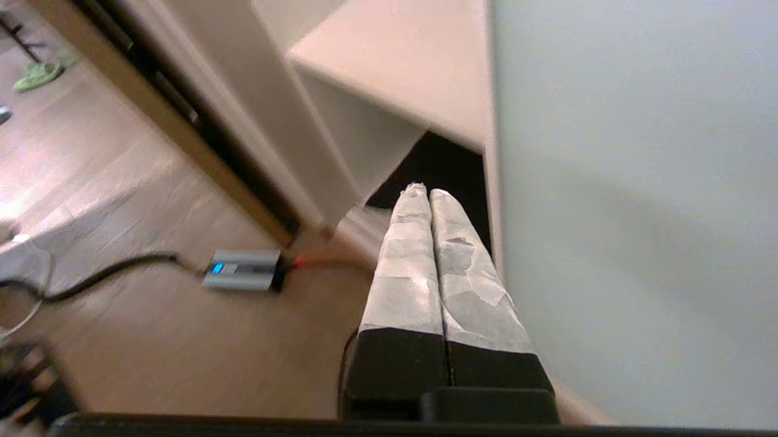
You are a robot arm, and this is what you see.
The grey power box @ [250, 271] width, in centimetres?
approximately 11.7 centimetres
